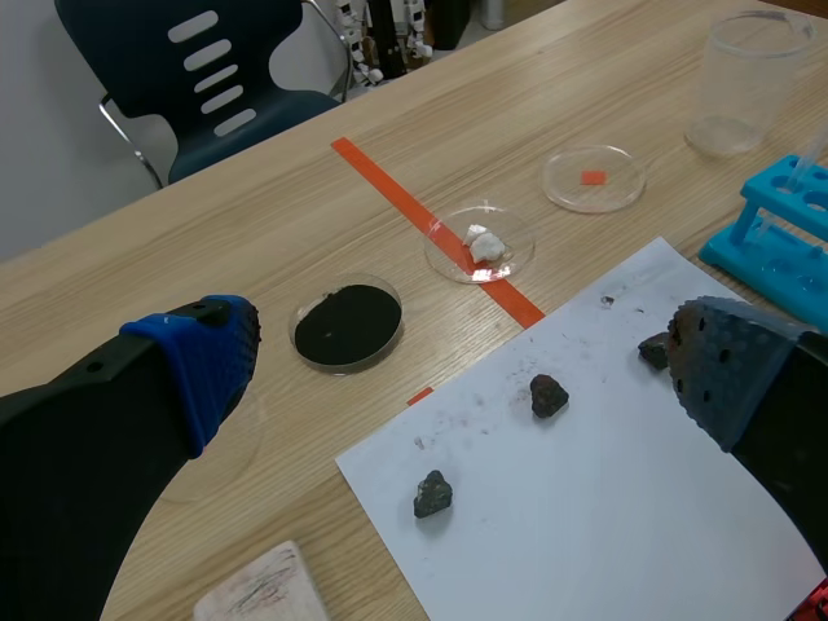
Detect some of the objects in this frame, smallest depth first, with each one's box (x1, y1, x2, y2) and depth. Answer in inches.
- dark rock: [414, 470, 453, 519], 11.5 in
- white paper sheet: [338, 239, 823, 621], 11.9 in
- dark rock: [530, 374, 569, 418], 12.6 in
- dark rock: [638, 332, 669, 371], 13.1 in
- petri dish: [162, 387, 264, 503], 13.4 in
- blue test tube rack: [700, 155, 828, 332], 13.9 in
- clear plastic beaker: [686, 10, 816, 155], 15.3 in
- black powder: [295, 285, 401, 365], 15.5 in
- white chunk: [470, 232, 506, 264], 16.2 in
- petri dish: [424, 201, 534, 285], 16.9 in
- petri dish: [541, 145, 646, 213], 18.2 in
- dark blue chair: [56, 0, 351, 189], 41.9 in

